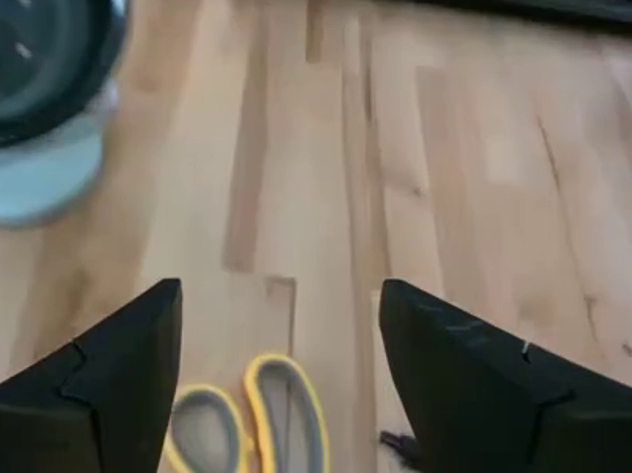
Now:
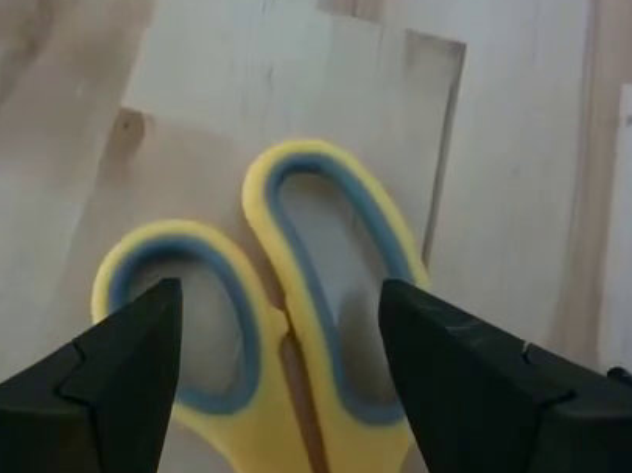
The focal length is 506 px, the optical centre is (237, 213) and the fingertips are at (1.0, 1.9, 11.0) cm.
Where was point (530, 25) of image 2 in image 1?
[324, 267]
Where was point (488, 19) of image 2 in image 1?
[305, 262]
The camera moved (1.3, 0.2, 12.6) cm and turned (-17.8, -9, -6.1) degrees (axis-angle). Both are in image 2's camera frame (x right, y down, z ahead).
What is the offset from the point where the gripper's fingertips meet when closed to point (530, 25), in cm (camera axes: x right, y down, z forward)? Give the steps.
Same point in image 1: (324, 267)
Lens distortion: small
With the camera's turn undone = (324, 267) rotated by (17.8, 9, 6.1) degrees = (413, 121)
Parallax in x = 413 − 530 = -117 px
Pixels from centre = 413 − 237 = 176 px
Depth = (focal length × move right − pixels from centre × move ahead) / parallax = (506 × 1.3 − 176 × 12.6) / (-117) = (657.8 − 2217.6) / (-117) = -1559.8 / (-117) = 13.3 cm
Right of the camera = (x − centre x) × depth / focal length = (530 − 237) × 13.3 / 506 = 7.7 cm
Down from the camera = (y − centre y) × depth / focal length = (25 − 213) × 13.3 / 506 = -4.9 cm
Offset = (right, down, depth) − fingertips = (7.7, -4.9, 13.3) − (1.0, 1.9, 11.0) = (6.7, -6.8, 2.3) cm
Would the fingertips close on that exact spot? no
